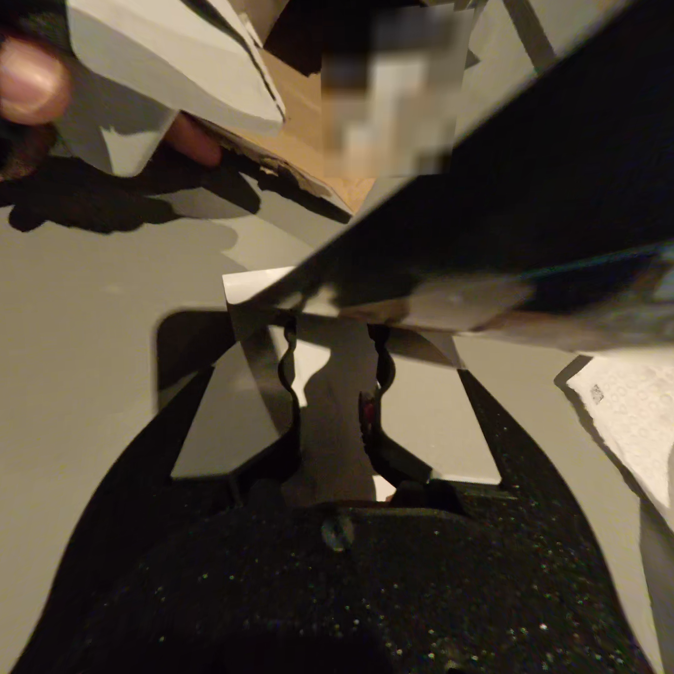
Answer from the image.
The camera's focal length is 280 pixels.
The camera's distance to the surface at <545, 393> comes out to 19.1 centimeters.
The booklet at pixel <510, 182> has a depth from the camera of 3.4 centimeters.
From the look of it, the surface at <411, 498> is 5.8 centimeters from the camera.
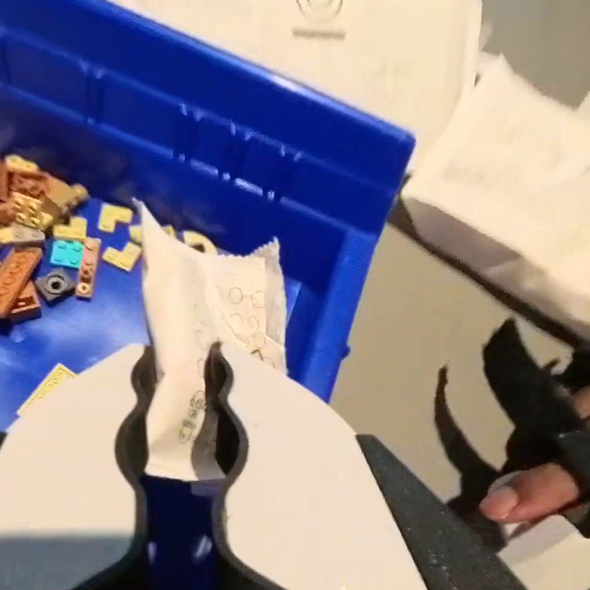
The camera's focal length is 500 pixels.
The camera's distance to the blue bin at pixel <38, 7> comes out to 20.9 centimeters.
The small white paper bag at pixel <206, 305> has a depth from the camera of 14.1 centimeters.
From the look of it, the surface at <277, 577> is 6.3 centimeters from the camera.
